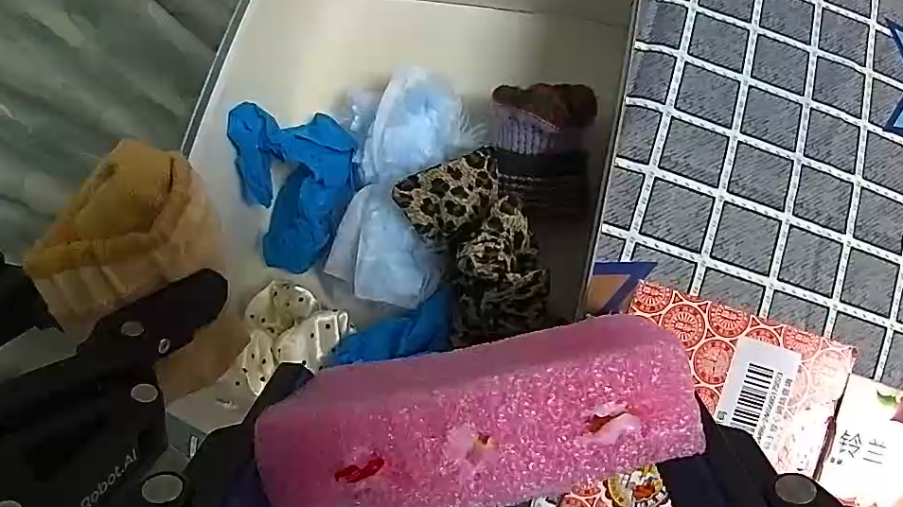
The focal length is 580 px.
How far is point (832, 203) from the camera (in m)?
0.301
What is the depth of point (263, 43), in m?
0.306
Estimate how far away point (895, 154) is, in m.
0.299
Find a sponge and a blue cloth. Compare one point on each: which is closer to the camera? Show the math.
Sponge: pixel (544, 411), depth ≈ 8.3 cm
Blue cloth: pixel (318, 190), depth ≈ 30.7 cm
Compare the depths: 8.3 < 30.7
Answer: sponge
